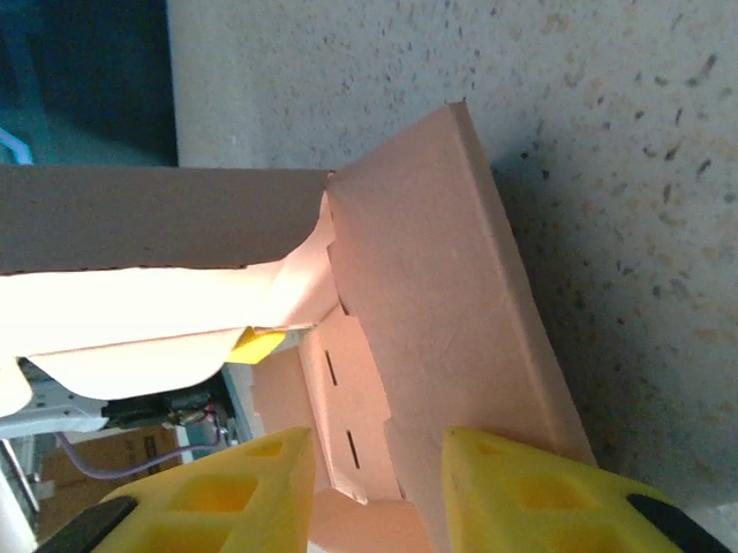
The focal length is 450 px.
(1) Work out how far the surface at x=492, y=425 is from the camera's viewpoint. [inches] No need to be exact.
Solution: 4 inches
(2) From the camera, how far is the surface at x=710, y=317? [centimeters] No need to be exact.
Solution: 8 centimeters
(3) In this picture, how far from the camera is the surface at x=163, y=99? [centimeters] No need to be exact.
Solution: 71 centimeters
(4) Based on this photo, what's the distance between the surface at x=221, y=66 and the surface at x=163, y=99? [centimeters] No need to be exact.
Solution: 40 centimeters
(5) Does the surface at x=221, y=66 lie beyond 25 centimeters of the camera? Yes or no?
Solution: Yes
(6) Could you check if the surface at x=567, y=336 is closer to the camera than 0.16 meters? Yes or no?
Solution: Yes
